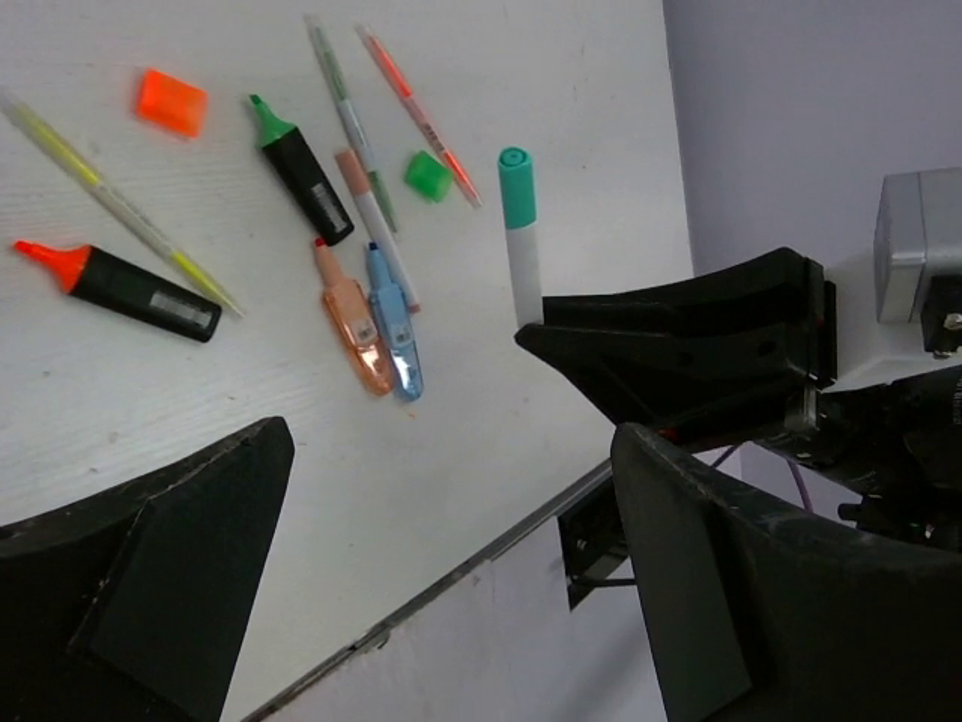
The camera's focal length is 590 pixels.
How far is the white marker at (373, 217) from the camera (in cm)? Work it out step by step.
Actual span ≈ 12.1 cm
Endpoints: (344, 151), (415, 312)
Span in the image = sqrt((415 - 344)^2 + (312 - 151)^2) = 176 px
Distance = focal length * actual span / span in the image = 590 * 12.1 / 176 = 40.6 cm
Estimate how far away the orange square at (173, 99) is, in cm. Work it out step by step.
Actual span ≈ 2.5 cm
Endpoints: (163, 125), (181, 82)
Span in the image = sqrt((181 - 163)^2 + (125 - 82)^2) = 47 px
Distance = focal length * actual span / span in the image = 590 * 2.5 / 47 = 31.4 cm
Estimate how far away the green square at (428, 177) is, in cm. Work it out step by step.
Actual span ≈ 3.4 cm
Endpoints: (409, 163), (446, 191)
Span in the image = sqrt((446 - 409)^2 + (191 - 163)^2) = 46 px
Distance = focal length * actual span / span in the image = 590 * 3.4 / 46 = 43.6 cm
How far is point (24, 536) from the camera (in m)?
0.076
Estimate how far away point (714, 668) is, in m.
0.087
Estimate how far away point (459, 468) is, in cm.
48.8
